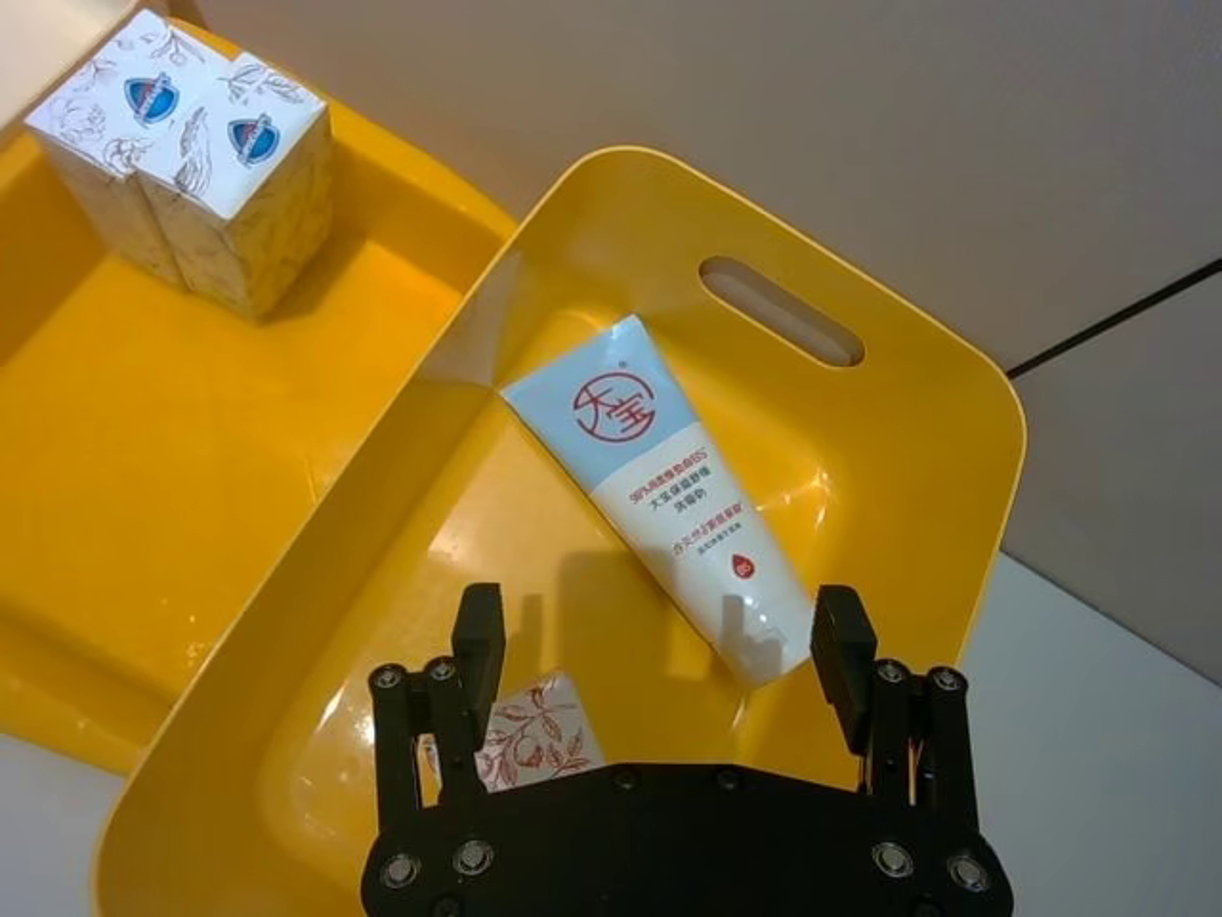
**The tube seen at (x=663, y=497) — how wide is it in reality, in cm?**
6.0 cm

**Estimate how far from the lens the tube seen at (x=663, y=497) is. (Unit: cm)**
34.4 cm

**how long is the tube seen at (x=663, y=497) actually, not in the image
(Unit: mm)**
182 mm

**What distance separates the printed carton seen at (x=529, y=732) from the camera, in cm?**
32.6 cm

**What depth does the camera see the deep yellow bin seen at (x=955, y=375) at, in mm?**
301 mm

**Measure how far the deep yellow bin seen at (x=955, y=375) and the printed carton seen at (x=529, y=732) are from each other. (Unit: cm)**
23.3 cm

